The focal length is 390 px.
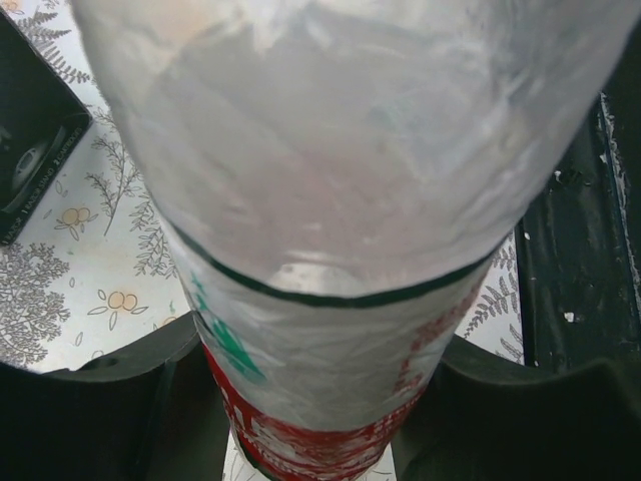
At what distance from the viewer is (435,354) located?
2.71 inches

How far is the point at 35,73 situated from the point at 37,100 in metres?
0.014

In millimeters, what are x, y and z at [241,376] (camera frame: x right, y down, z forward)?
(-13, 23, 69)

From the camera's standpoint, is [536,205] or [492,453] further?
[536,205]

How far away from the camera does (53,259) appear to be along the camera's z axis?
0.746 ft

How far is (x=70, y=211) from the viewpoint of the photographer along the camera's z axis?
0.236 metres

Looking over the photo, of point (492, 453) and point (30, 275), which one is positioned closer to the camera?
point (492, 453)

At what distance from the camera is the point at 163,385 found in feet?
0.233

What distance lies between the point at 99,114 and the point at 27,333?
14.2 cm

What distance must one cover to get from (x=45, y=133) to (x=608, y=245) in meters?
0.344

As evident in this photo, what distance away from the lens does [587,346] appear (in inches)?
8.78

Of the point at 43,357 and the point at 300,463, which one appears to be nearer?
the point at 300,463

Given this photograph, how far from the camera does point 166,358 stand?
0.254 feet

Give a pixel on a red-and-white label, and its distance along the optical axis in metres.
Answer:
(321, 401), 0.067 metres

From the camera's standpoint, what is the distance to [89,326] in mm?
217

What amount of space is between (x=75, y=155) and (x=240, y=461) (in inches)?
8.19

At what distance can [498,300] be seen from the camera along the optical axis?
22.6 centimetres

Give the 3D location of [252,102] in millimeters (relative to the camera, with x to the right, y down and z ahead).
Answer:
(-7, -18, 49)
